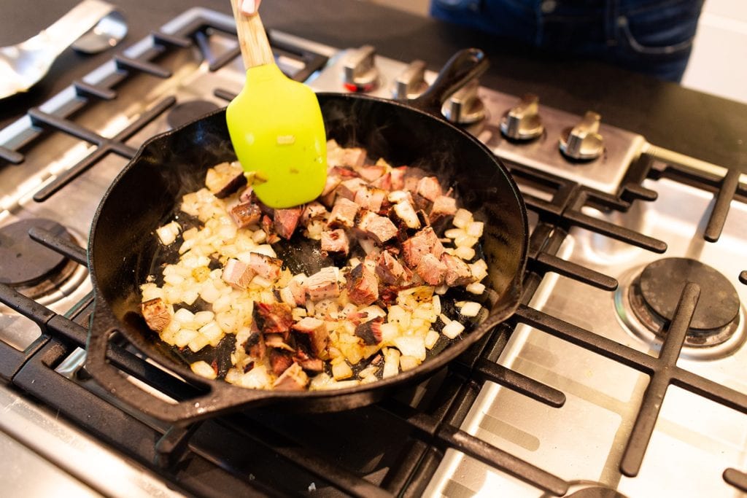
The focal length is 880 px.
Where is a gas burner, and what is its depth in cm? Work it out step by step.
Pixel: (189, 112)
Opposite edges: (165, 120), (214, 103)
Apparent size = sqrt((214 - 165)^2 + (120 - 103)^2) = 52 px
Physical size: about 4.5 cm
Distance from the camera = focal length * physical size / apparent size = 880 * 4.5 / 52 = 76.2 cm
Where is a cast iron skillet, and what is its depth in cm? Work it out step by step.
Pixel: (211, 148)
Opposite edges: (98, 300), (504, 168)
Apparent size = sqrt((504 - 98)^2 + (300 - 168)^2) = 427 px
Physical size: about 31.7 cm
Distance from the camera = focal length * physical size / apparent size = 880 * 31.7 / 427 = 65.3 cm
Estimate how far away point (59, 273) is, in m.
0.638
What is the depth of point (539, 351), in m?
0.600
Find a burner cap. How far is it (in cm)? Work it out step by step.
Pixel: (672, 286)
Opposite edges: (641, 274), (739, 310)
Apparent size = sqrt((739 - 641)^2 + (310 - 274)^2) = 104 px
Physical size: about 7.3 cm
Distance from the camera = focal length * physical size / apparent size = 880 * 7.3 / 104 = 61.8 cm
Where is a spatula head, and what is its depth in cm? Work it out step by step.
Pixel: (279, 137)
Opposite edges: (258, 65), (297, 205)
Apparent size = sqrt((297 - 258)^2 + (205 - 65)^2) = 145 px
Physical size: about 10.5 cm
Distance from the camera = focal length * physical size / apparent size = 880 * 10.5 / 145 = 63.7 cm
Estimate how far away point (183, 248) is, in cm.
66.5
